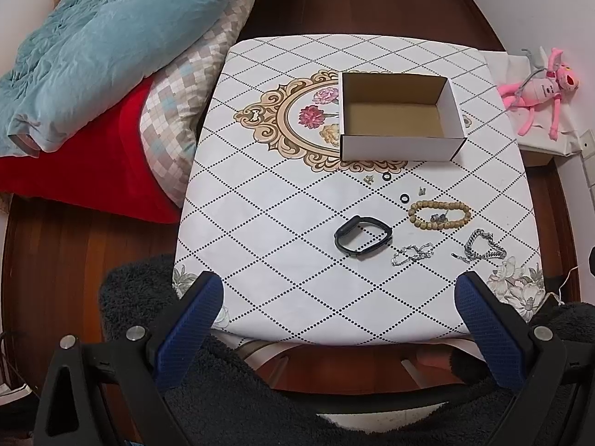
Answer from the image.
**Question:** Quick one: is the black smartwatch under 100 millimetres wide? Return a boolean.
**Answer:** true

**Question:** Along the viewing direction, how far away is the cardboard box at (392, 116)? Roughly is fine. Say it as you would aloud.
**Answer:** four hundred fifty-eight millimetres

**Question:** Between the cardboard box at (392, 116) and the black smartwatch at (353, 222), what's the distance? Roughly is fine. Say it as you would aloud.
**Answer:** one hundred ninety-nine millimetres

